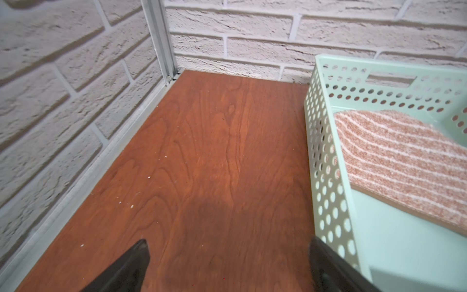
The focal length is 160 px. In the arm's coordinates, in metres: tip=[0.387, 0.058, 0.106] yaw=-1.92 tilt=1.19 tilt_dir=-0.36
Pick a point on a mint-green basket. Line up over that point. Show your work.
Mint-green basket: at (351, 83)
Where the gripper would land: (229, 268)
Gap right in the image ≈ 0.215 m
Gap up in the image ≈ 0.246 m
Image right, in the arm's axes = (cos(yaw), sin(yaw)) = (cos(-1.92), sin(-1.92)) = (-0.342, -0.940)
Image up, in the arm's axes = (-sin(yaw), cos(yaw)) = (0.940, -0.342)
Move = gap right × image right + gap up × image up = 0.215 × (-0.342, -0.940) + 0.246 × (0.940, -0.342) = (0.158, -0.286) m
New position = tip + move = (0.387, 0.058) + (0.158, -0.286) = (0.545, -0.228) m
Distance to move = √(0.158² + (-0.286)²) = 0.327 m
Lined up already (within 0.02 m)? 0.327 ≥ 0.02, so no
